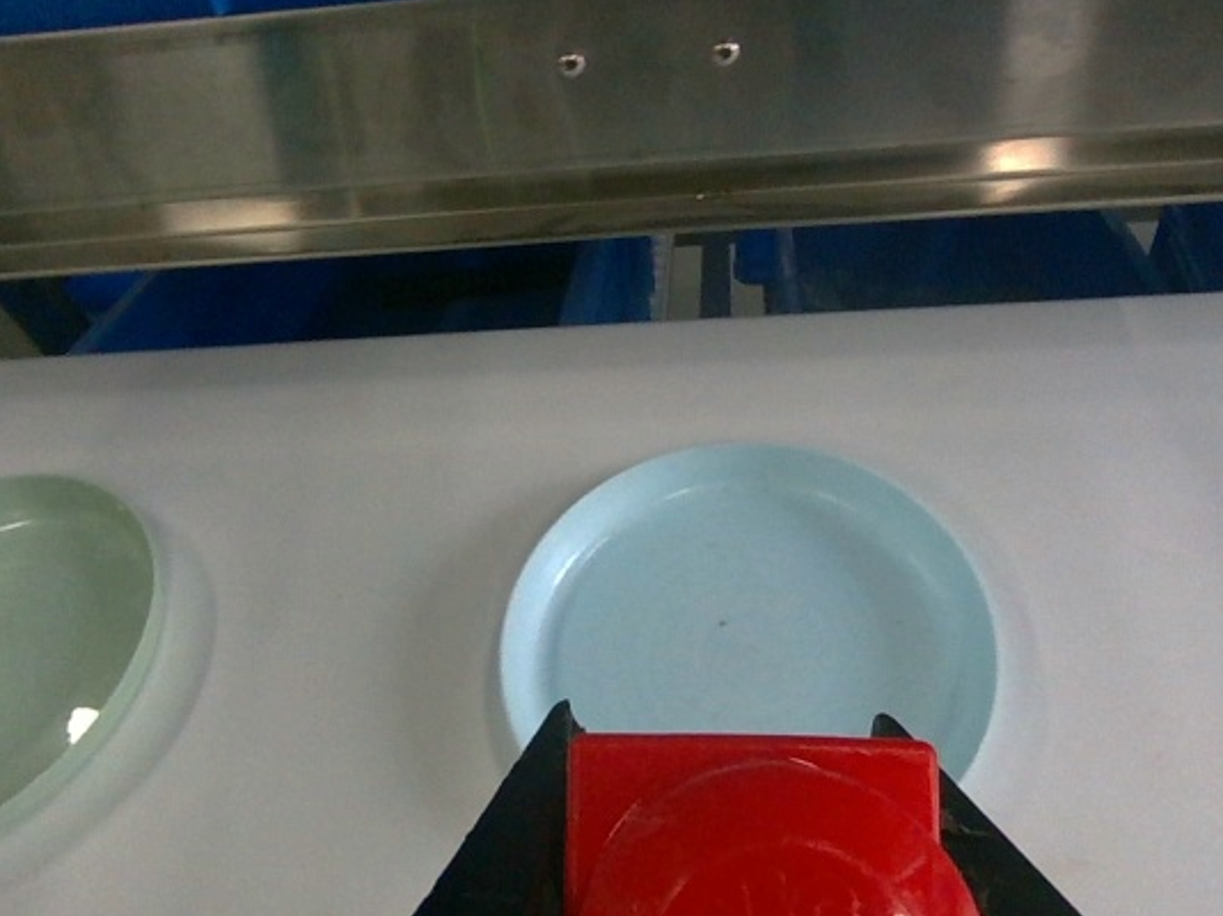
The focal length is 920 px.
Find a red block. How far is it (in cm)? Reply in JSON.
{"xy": [770, 903], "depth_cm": 6.1}
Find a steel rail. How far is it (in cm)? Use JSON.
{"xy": [621, 113], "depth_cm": 34.6}
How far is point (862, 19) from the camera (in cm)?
31.5
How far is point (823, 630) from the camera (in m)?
0.351
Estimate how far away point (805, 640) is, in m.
0.350
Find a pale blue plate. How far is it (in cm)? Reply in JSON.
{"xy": [750, 594], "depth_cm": 36.4}
